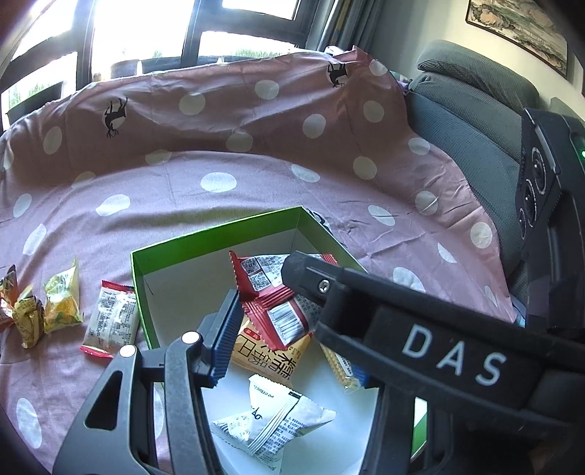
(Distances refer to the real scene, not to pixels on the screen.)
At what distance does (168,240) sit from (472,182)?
2.243ft

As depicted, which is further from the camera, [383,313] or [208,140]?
[208,140]

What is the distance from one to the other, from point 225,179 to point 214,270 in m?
0.21

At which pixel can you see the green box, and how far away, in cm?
[216,241], 22.5 cm

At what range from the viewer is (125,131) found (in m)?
0.36

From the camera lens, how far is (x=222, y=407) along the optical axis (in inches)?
5.87

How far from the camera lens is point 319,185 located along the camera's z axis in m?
0.47

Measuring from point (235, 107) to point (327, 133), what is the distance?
24.8cm

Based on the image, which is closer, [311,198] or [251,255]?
[251,255]

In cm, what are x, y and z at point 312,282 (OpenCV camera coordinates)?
(0.7, 1.7, 8.7)

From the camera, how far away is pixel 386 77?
1.715 ft

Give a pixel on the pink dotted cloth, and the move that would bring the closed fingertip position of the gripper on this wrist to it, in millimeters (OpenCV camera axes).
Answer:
(183, 190), offset (-192, -119, 222)

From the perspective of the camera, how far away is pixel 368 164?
1.852 feet

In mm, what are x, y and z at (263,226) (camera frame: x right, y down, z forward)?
(-34, -14, 252)

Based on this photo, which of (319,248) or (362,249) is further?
(362,249)

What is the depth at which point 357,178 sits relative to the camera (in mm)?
557

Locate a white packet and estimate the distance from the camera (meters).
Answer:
[271,424], 0.115 meters

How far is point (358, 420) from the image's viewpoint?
159 mm

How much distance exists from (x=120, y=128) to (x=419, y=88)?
1007 mm

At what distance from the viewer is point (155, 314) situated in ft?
0.64

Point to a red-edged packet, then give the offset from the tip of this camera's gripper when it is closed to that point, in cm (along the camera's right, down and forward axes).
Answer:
(112, 318), offset (-19.0, 4.9, 3.6)

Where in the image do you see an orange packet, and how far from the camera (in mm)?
(267, 356), 170 mm
